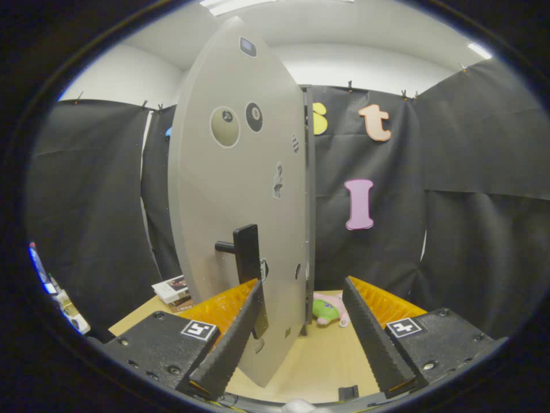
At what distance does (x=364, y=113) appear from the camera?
878mm

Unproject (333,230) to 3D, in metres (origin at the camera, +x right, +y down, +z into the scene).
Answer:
(0.318, 0.153, 0.964)

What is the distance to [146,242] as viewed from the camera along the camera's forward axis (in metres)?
1.01

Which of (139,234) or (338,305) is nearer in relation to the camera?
(338,305)

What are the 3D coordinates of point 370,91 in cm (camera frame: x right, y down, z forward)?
(59.7, -87.8, 84.9)

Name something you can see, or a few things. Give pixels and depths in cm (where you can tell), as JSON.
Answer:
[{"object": "pale wooden table", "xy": [318, 361]}, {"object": "dark handle", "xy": [247, 258]}, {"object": "pink-and-green plush toy", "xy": [329, 310], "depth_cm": 59.9}, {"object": "grey cabinet door", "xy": [238, 201]}]

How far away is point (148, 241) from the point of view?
1.03m

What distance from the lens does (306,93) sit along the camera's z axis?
41.9 centimetres

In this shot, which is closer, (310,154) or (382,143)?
(310,154)

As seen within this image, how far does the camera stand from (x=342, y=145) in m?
0.93

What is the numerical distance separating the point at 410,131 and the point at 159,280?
2.05m

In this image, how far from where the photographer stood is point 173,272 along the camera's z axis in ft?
3.44

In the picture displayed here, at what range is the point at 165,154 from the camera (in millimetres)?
1043

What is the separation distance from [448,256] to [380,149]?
31.12 inches

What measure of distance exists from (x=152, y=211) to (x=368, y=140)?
1441 mm

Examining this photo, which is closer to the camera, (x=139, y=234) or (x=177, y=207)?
(x=177, y=207)

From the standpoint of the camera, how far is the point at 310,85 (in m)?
0.42

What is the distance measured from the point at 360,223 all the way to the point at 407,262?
0.44 meters
